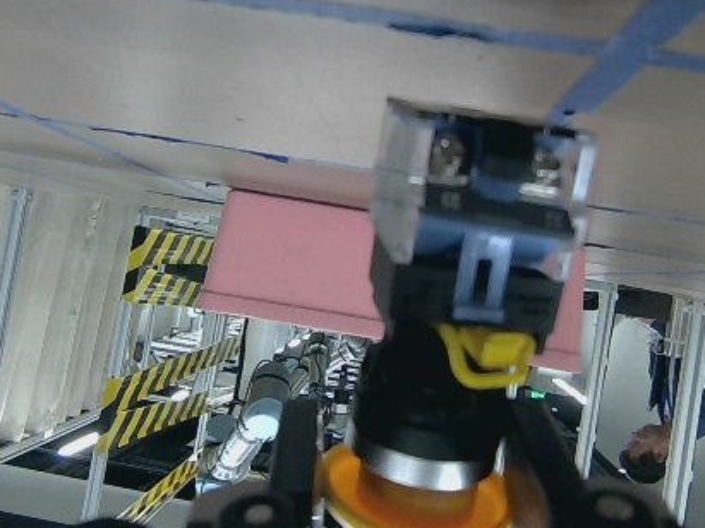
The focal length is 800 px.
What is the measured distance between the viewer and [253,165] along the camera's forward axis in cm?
44.0

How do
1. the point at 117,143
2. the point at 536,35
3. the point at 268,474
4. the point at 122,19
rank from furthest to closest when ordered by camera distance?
the point at 117,143, the point at 122,19, the point at 536,35, the point at 268,474

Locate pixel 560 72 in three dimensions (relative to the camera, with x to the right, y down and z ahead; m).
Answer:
(0.047, -0.043, 0.178)

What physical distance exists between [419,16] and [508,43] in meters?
0.021

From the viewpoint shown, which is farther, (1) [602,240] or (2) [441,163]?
(1) [602,240]

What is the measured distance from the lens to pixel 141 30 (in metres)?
0.199

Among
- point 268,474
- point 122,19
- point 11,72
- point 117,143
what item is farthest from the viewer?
point 117,143

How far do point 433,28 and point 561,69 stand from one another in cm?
3.4

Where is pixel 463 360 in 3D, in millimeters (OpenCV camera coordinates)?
(18, 16, 132)

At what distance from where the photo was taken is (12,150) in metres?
0.604

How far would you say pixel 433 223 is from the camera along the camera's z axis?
126 millimetres

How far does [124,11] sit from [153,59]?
0.046 m

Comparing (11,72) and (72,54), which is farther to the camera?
(11,72)

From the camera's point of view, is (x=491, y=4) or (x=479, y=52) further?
(x=479, y=52)

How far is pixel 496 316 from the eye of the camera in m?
0.131

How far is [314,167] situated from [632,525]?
31.7 centimetres

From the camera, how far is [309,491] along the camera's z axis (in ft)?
0.387

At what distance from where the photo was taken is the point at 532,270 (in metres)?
0.134

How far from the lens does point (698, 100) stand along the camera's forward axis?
183mm

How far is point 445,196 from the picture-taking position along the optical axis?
0.415 ft

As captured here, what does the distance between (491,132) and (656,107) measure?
0.284ft

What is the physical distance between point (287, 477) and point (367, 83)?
129mm

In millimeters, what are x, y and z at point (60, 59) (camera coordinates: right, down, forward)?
(-92, -65, 251)
